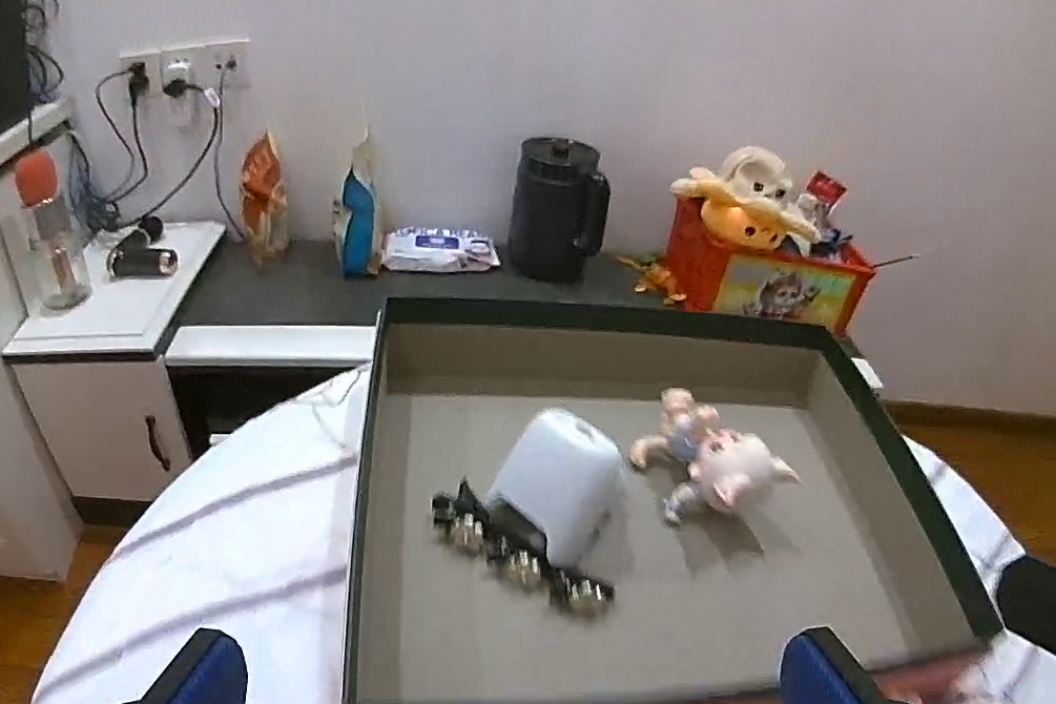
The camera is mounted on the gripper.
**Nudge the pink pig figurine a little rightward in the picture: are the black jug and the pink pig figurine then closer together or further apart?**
further apart

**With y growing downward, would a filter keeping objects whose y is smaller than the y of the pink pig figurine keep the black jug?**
yes

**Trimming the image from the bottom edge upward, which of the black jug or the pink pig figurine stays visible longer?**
the black jug

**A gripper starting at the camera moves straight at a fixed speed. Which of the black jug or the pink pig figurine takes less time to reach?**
the pink pig figurine

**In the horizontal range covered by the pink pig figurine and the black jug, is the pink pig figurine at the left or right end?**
right

